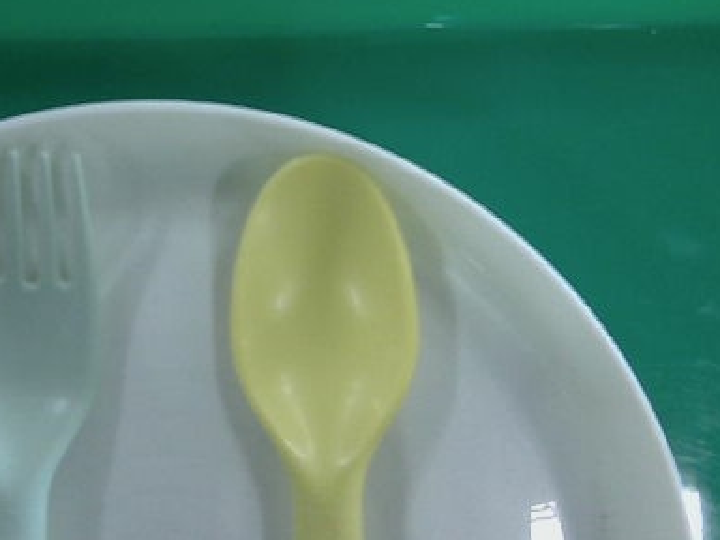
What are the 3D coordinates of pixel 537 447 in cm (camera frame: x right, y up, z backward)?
(3.2, -3.2, -16.5)

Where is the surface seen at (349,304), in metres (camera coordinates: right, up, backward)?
(-0.002, -0.006, -0.153)

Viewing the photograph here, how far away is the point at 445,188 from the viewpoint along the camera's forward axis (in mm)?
146

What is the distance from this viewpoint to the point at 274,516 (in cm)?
16.1

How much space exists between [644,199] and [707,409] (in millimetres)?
43

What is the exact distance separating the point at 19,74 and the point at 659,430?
0.129 m

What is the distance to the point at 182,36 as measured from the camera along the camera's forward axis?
0.158 m

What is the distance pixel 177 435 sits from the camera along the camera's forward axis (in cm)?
15.8

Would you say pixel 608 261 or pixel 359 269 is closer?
pixel 359 269

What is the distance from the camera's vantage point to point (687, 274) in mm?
177

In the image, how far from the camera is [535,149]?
171 mm

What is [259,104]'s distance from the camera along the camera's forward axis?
0.533 feet

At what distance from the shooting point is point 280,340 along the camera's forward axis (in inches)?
5.97

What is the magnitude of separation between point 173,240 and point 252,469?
44 mm

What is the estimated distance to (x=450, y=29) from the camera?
0.545 ft

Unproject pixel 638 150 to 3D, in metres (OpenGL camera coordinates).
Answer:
(0.054, 0.023, -0.174)

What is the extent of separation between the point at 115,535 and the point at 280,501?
0.030 metres

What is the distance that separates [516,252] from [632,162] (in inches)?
1.62

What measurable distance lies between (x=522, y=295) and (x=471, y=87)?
4.3cm

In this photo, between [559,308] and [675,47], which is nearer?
[559,308]
